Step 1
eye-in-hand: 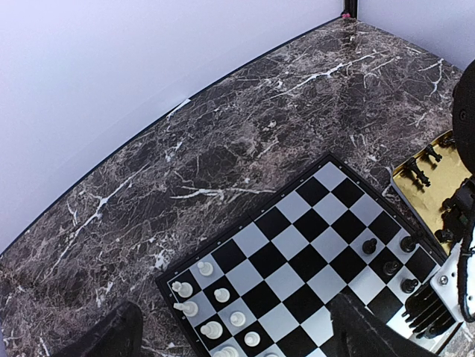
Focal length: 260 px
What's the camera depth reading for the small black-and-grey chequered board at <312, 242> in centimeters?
27.1 centimetres
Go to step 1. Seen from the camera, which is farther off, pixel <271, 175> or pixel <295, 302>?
pixel <271, 175>
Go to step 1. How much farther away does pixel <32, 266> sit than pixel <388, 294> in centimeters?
13.2 centimetres
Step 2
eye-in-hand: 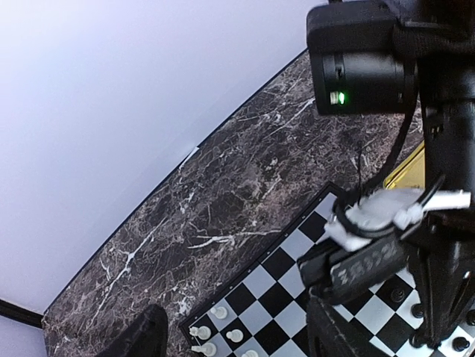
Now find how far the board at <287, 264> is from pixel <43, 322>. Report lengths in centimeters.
61.5 centimetres
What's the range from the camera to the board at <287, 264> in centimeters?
29.1 centimetres
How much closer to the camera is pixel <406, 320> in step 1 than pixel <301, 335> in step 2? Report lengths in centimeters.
11.3 centimetres
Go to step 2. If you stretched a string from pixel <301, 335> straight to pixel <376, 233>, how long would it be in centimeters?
19.9 centimetres
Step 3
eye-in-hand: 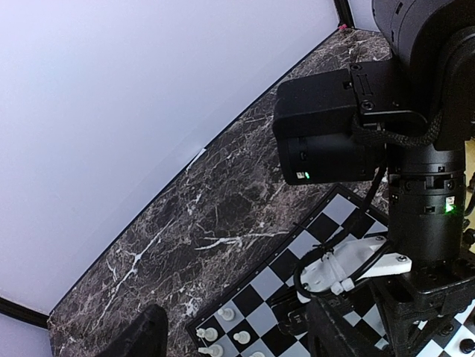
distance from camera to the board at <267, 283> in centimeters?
29.0 centimetres
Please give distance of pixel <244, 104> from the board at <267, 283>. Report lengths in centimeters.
40.3 centimetres
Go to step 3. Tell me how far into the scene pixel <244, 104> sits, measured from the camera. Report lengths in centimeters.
56.7 centimetres
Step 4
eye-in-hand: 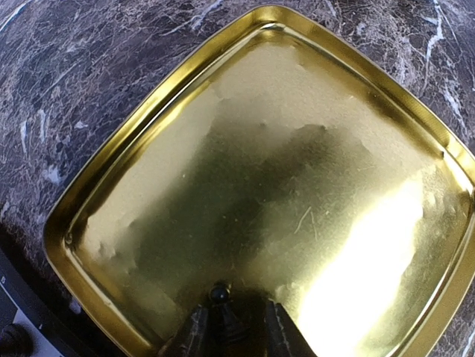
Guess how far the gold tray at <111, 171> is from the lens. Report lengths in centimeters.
11.0 centimetres
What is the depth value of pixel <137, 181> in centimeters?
10.9 centimetres
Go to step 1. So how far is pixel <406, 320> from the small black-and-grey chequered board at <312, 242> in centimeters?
15.4 centimetres
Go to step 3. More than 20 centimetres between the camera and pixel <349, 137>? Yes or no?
no
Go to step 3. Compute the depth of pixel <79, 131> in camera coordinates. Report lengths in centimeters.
38.8 centimetres
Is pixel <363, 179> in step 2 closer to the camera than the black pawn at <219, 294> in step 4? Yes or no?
no
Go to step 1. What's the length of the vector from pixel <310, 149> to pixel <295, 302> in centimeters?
21.4 centimetres
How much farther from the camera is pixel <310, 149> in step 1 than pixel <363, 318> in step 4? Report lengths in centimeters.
26.6 centimetres
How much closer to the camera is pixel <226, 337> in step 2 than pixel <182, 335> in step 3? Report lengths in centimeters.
4.4 centimetres
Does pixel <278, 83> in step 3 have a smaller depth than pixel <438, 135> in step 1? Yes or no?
no
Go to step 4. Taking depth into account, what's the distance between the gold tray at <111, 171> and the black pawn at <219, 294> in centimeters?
7.3 centimetres
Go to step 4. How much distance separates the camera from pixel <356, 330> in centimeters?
9.3 centimetres
